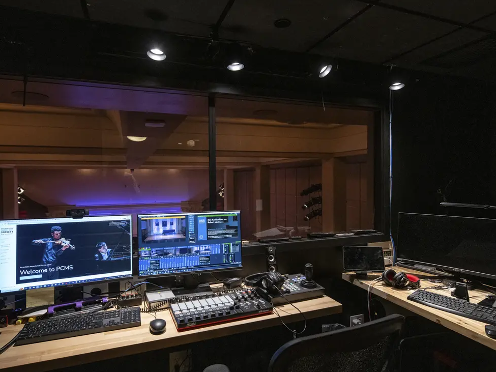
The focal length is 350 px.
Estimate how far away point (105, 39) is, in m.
1.570
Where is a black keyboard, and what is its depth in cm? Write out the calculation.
Location: (79, 324)
Opposite edges: (18, 335), (139, 315)
Size in the image = √((139 - 18)² + (335 - 315)²) = 123 px
Real size ≈ 46.5 cm
Distance = focal length × real size / size in the image = 350 × 46.5 / 123 = 132.3 cm
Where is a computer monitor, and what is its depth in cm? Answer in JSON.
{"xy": [470, 245], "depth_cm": 171.2}
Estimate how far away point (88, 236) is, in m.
1.474
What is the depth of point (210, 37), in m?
1.689
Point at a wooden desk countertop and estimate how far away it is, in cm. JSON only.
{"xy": [129, 340], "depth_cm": 124.4}
